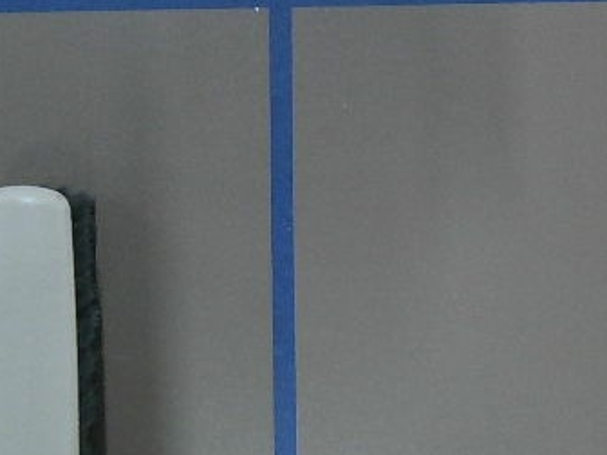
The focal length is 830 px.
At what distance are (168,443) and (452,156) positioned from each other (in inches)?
7.11

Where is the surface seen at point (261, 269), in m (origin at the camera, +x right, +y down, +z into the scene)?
(-0.019, 0.019, 0.373)

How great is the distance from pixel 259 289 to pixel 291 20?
12.1 centimetres

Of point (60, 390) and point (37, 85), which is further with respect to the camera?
point (37, 85)

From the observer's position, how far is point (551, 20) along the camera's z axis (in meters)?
0.378

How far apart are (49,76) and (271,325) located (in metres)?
0.149

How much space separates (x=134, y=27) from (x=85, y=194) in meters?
0.077

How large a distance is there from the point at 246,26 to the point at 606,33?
160 millimetres

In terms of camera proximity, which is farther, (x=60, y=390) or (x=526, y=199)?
(x=526, y=199)

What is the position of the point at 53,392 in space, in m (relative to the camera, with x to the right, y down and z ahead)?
(-0.096, 0.064, 0.318)

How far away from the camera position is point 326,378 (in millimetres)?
373

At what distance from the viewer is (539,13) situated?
37.8 cm

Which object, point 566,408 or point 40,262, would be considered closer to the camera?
point 40,262

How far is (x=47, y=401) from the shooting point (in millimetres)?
318

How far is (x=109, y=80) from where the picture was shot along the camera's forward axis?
37.3cm

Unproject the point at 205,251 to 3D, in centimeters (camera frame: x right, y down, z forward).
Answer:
(-4.4, 1.1, 37.2)

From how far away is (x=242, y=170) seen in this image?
0.374 meters

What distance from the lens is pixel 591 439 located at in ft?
1.229

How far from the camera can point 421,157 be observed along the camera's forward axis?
376 mm

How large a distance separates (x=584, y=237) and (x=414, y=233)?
7.6 centimetres

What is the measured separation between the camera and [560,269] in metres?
0.376
